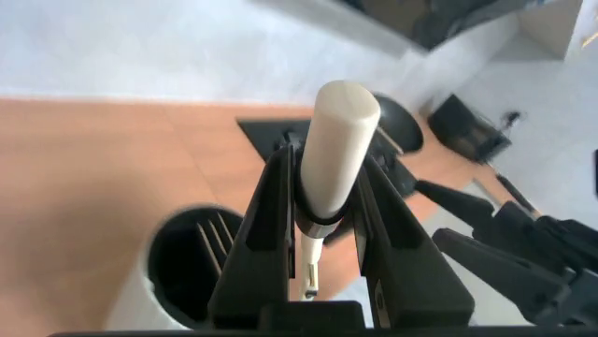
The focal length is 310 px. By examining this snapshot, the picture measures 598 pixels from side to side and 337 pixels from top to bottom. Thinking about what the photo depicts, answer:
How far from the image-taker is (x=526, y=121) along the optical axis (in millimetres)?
1723

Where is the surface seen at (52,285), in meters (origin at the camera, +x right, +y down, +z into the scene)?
(-0.311, 0.147, 0.380)

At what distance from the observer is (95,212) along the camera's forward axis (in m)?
0.469

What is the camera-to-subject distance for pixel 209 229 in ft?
1.096

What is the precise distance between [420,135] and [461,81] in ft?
3.056

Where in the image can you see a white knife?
(341, 131)

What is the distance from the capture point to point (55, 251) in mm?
406

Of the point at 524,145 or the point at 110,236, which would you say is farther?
the point at 524,145

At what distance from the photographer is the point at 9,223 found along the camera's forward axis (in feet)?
1.307

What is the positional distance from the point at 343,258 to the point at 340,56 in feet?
2.151

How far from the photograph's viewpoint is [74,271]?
1.317ft

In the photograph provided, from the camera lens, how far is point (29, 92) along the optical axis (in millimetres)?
545

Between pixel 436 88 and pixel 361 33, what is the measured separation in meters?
0.929

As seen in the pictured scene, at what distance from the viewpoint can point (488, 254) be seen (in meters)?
0.194

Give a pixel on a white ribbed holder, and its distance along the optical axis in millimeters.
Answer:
[140,281], 266 millimeters

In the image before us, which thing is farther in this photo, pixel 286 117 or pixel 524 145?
pixel 524 145

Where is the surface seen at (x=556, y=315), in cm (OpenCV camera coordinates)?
(15.3, 8.6, 17.5)

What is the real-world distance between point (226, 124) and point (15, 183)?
46.5 cm

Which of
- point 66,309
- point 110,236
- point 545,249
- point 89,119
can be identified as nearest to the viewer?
point 545,249
